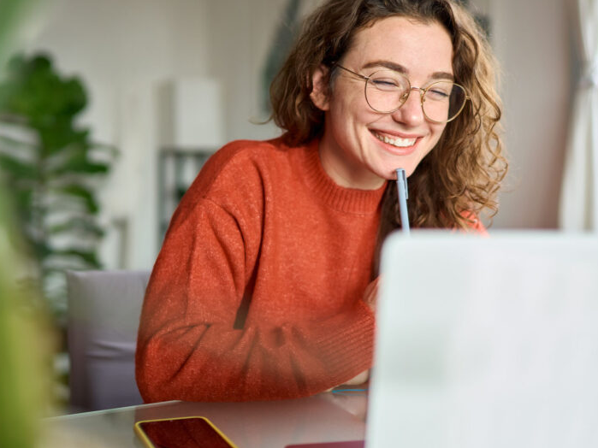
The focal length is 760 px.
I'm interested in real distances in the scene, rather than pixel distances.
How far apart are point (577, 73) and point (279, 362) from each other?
2.31 metres

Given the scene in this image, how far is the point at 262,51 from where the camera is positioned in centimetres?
474

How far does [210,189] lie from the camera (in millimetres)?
1331

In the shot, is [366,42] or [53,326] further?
[366,42]

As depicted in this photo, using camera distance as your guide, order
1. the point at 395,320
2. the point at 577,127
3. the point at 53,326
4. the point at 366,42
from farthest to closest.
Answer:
the point at 577,127 > the point at 366,42 > the point at 395,320 > the point at 53,326

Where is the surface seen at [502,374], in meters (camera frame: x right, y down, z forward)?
(0.14, 0.10, 0.52)

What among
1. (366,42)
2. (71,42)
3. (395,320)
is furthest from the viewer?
(71,42)

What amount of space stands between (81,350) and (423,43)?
0.91m

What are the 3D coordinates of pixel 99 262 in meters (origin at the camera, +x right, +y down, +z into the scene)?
(-1.21, 0.23, 4.75)

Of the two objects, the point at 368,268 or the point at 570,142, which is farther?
the point at 570,142

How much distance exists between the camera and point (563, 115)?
305 cm

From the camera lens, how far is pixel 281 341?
1173 millimetres

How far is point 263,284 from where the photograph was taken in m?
1.36

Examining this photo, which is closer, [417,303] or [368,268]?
[417,303]

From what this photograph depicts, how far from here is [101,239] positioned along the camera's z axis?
498cm

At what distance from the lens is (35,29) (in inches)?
8.7

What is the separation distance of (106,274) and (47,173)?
2981 mm

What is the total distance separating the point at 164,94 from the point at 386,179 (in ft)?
13.0

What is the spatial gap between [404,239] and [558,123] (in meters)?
2.81

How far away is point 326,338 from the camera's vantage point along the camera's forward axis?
1123mm

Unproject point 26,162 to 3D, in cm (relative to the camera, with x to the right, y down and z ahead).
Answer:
(-151, -34, 434)

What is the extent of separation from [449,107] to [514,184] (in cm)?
153

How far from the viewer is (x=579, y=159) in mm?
2862
